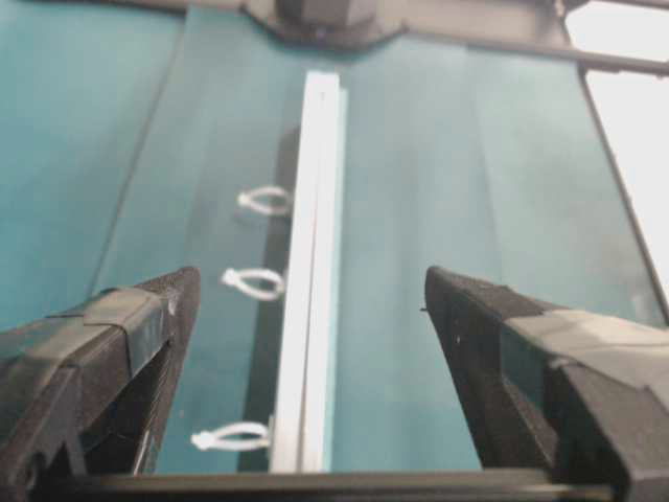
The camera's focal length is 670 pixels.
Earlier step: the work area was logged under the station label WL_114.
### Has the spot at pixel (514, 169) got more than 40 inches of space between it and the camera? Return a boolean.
False

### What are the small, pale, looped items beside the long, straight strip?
They appear to be cable ties.

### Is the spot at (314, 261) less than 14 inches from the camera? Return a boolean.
False

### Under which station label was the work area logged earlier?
The work area was logged under the station label WL_114.

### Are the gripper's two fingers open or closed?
The gripper's two fingers are open, with a wide gap between them.

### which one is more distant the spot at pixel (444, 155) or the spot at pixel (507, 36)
The spot at pixel (507, 36).

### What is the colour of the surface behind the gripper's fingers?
The surface is a teal or blue-green colour.

